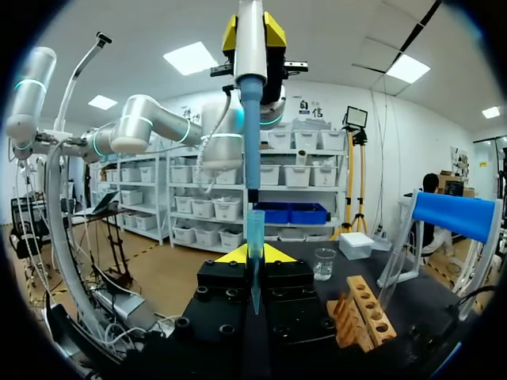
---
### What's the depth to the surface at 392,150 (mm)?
2055 mm.

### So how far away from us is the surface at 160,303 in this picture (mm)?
984 mm.

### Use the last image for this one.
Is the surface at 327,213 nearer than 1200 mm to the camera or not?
No.

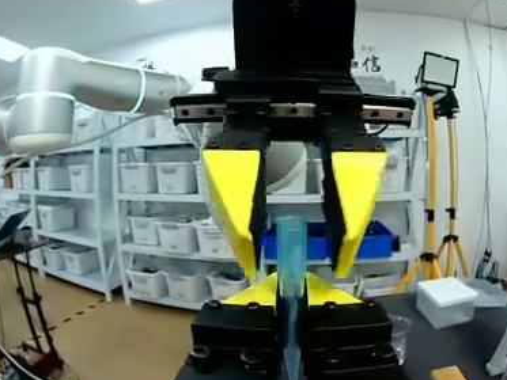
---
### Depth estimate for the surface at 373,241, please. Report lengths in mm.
1674 mm.

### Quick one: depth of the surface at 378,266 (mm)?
2040 mm.

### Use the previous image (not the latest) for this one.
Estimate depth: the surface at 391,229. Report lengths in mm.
2078 mm.

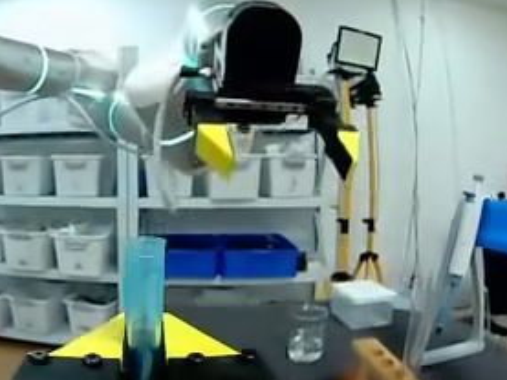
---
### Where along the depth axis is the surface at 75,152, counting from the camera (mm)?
2313 mm.

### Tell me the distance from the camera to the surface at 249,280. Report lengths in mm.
2014 mm.

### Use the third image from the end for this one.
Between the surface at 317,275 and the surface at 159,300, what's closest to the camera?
The surface at 317,275.

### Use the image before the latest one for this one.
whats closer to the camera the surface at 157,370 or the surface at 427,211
The surface at 157,370.

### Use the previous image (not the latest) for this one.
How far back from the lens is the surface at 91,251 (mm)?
2589 mm.

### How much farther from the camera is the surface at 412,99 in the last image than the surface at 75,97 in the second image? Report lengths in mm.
2339 mm.

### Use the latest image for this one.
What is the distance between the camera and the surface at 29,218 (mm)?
2301 mm.

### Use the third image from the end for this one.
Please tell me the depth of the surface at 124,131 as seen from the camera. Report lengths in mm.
359 mm.

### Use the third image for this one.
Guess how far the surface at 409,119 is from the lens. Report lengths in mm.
2763 mm.

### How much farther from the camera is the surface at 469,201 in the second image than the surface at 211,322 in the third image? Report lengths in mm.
1216 mm.

